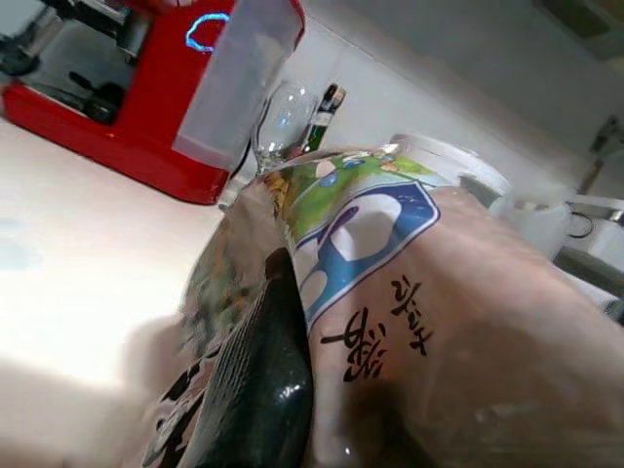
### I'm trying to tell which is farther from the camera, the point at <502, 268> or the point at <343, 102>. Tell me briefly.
That would be the point at <343, 102>.

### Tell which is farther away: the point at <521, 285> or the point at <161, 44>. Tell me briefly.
The point at <161, 44>, I'd say.

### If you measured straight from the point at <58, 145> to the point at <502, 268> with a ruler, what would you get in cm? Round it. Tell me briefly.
Close to 49 cm.

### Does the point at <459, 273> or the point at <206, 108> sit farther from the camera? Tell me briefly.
It's the point at <206, 108>.

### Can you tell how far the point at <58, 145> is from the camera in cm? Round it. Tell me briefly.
43 cm or so.

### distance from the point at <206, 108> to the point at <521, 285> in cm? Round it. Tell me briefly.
The distance is about 45 cm.

